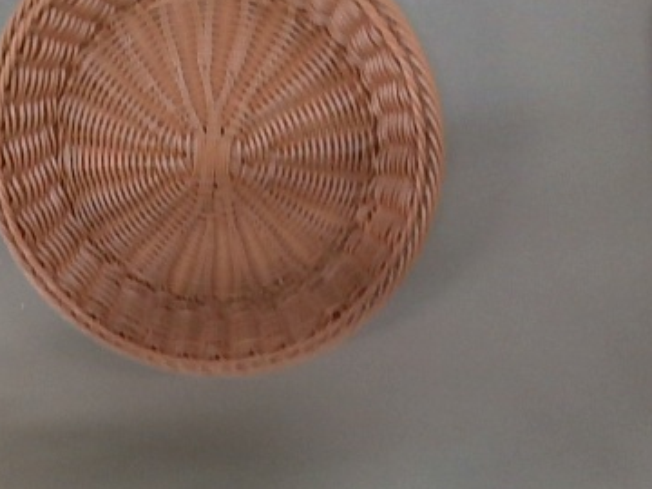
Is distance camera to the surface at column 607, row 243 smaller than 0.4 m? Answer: no
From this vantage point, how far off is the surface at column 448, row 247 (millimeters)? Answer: about 528 mm
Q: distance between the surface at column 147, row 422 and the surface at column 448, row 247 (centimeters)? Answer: about 27.9 cm
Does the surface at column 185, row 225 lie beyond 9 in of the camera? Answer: yes
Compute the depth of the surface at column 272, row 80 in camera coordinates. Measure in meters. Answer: about 0.474 m
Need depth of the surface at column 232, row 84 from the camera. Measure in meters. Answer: about 0.474 m
